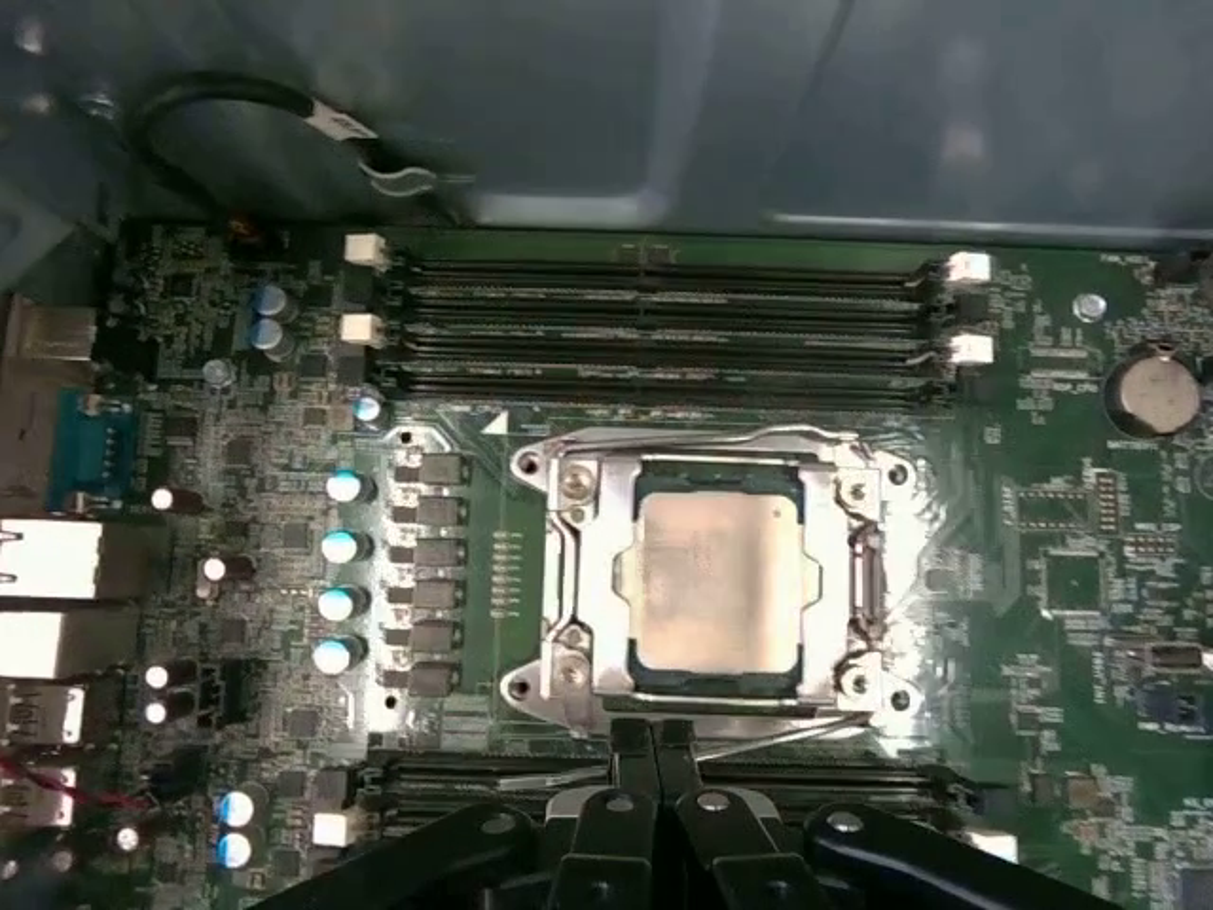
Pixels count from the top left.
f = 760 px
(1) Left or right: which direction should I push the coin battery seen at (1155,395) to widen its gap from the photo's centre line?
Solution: Right.
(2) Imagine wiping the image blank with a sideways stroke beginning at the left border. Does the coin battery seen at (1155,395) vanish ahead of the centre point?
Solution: No.
